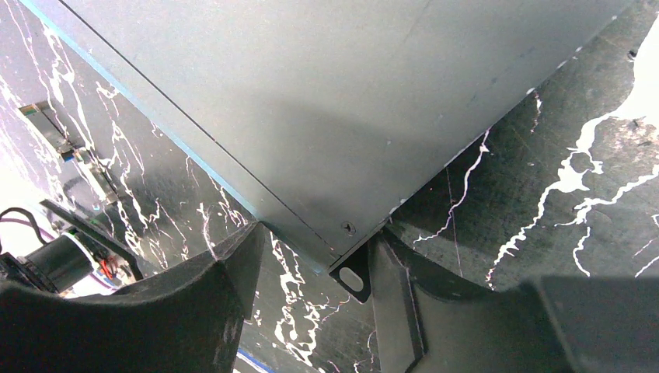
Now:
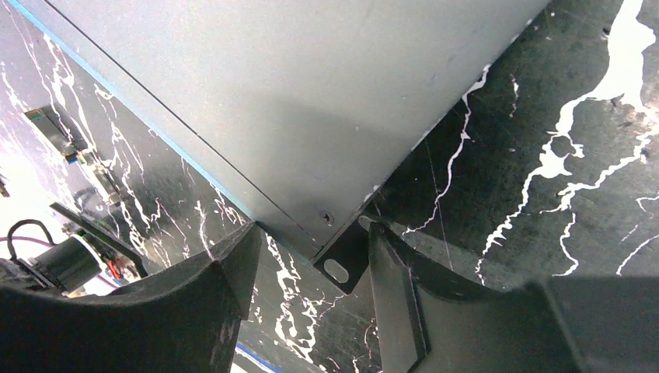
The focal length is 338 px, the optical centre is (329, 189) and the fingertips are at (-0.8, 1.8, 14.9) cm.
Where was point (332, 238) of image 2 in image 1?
[352, 248]
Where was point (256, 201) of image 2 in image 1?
[269, 205]
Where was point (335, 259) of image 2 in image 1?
[350, 268]
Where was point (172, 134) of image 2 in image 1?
[182, 135]
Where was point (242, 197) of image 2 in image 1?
[255, 201]
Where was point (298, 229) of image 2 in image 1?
[315, 237]
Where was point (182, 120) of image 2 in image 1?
[195, 120]
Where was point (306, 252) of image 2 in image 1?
[322, 261]
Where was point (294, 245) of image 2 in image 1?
[307, 251]
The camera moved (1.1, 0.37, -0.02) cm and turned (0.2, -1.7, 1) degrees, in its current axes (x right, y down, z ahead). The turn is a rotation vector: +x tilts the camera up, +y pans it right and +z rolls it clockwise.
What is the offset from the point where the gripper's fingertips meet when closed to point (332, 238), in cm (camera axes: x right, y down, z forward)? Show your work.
Same point in image 1: (352, 248)
Lens distortion: small
With the camera's turn undone = (352, 248) rotated by (-0.2, 1.7, -1) degrees = (363, 249)
Disparity in x = 363 - 332 = 31 px
Pixels from centre = 363 - 329 = 34 px
Depth = (focal length * move right - pixels from centre * move ahead) / disparity = (338 * 1.1 - 34 * (-0.02)) / 31 = (371.8 - (-0.68)) / 31 = 372.48 / 31 = 12.0 cm
Right of the camera = (x - centre x) * depth / focal length = (332 - 329) * 12.0 / 338 = 0.1 cm
Down from the camera = (y - centre y) * depth / focal length = (238 - 189) * 12.0 / 338 = 1.7 cm
Offset = (right, down, depth) - fingertips = (0.1, 1.7, 12.0) - (-0.8, 1.8, 14.9) = (0.9, -0.1, -2.9) cm
If I closed now, would that point be between the fingertips? no
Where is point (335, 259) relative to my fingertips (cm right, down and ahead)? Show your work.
Same point in image 1: (350, 268)
Lens distortion: small
With the camera's turn undone = (350, 268) rotated by (-0.2, 1.7, -1) degrees = (362, 269)
Disparity in x = 362 - 335 = 27 px
Pixels from centre = 362 - 329 = 33 px
Depth = (focal length * move right - pixels from centre * move ahead) / disparity = (338 * 1.1 - 33 * (-0.02)) / 27 = (371.8 - (-0.66)) / 27 = 372.46 / 27 = 13.8 cm
Right of the camera = (x - centre x) * depth / focal length = (335 - 329) * 13.8 / 338 = 0.2 cm
Down from the camera = (y - centre y) * depth / focal length = (259 - 189) * 13.8 / 338 = 2.9 cm
Offset = (right, down, depth) - fingertips = (0.2, 2.9, 13.8) - (-0.8, 1.8, 14.9) = (1.0, 1.1, -1.1) cm
If I closed now, would that point be between the fingertips? yes
